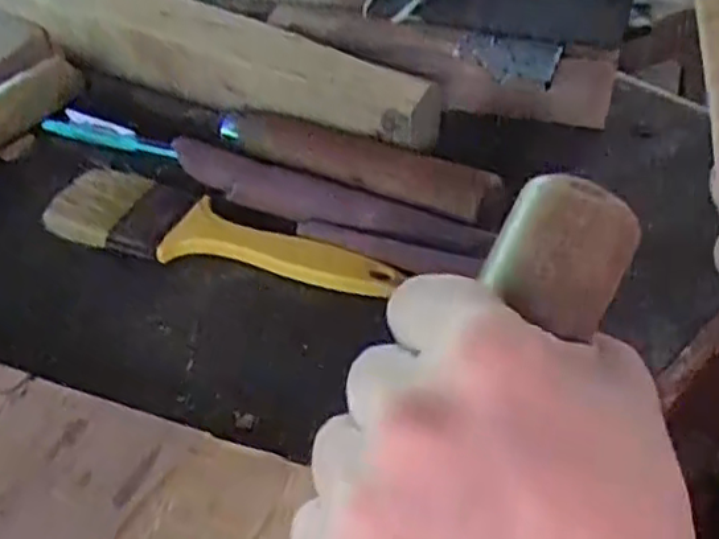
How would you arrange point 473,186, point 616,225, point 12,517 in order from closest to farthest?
point 616,225
point 12,517
point 473,186

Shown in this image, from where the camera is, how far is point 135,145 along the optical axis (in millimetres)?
438

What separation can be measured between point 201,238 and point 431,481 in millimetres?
246

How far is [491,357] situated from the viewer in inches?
6.63

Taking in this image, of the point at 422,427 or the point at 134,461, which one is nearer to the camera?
the point at 422,427

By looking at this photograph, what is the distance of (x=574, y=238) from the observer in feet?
0.654

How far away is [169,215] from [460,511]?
26.5 cm

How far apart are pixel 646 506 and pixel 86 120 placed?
36.9cm

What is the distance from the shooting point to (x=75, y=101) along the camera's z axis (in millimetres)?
459

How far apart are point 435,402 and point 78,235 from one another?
0.896 ft

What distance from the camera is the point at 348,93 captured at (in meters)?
0.401

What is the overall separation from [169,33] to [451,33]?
14.5 cm

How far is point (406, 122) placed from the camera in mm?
390

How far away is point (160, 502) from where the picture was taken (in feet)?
0.913

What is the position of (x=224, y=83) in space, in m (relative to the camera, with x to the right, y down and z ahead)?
(-0.069, -0.095, 0.432)

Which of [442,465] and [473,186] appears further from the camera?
[473,186]

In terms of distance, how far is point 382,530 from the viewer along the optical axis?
6.41 inches

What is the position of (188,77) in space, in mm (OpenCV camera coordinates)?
(-89, -100, 441)

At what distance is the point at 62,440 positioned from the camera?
0.972 feet

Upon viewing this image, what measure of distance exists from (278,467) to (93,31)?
0.912 ft

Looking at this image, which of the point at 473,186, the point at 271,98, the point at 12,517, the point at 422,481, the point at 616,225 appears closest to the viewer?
the point at 422,481

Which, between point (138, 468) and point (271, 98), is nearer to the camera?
point (138, 468)

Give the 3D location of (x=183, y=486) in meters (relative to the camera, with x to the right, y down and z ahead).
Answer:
(-0.059, 0.072, 0.281)
